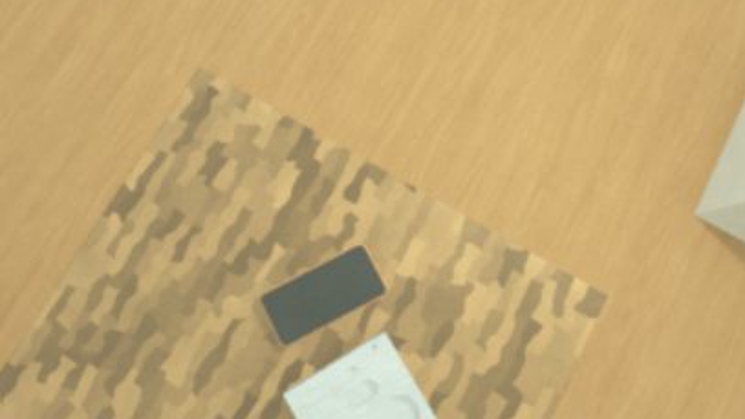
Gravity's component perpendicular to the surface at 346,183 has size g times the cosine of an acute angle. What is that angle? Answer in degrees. 0
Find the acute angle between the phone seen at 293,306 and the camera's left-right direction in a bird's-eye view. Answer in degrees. 28
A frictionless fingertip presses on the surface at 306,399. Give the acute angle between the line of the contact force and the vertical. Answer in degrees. 0
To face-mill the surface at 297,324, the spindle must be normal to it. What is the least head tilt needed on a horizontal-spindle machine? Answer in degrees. 90
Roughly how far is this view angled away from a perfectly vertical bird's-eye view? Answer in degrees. 10
